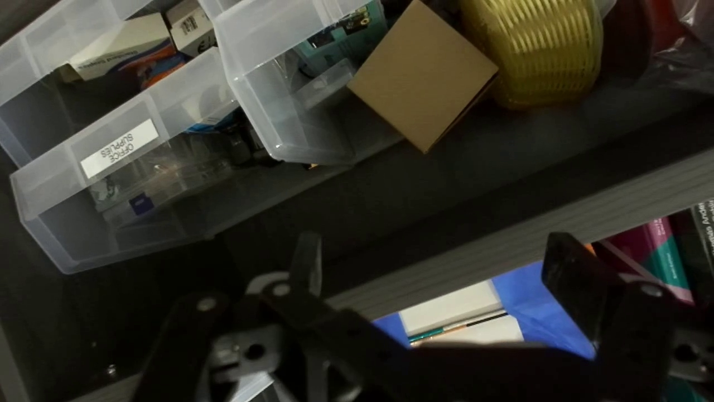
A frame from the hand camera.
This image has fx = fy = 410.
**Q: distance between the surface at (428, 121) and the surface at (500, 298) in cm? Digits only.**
16.8

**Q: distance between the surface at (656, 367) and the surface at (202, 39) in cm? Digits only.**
50.7

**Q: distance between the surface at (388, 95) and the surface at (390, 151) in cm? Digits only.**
24.3

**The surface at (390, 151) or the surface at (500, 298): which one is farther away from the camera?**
surface at (390, 151)

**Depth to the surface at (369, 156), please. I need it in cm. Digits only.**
59.4

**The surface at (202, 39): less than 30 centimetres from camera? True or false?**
False

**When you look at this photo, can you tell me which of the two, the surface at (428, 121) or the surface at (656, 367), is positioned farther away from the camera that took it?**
surface at (428, 121)

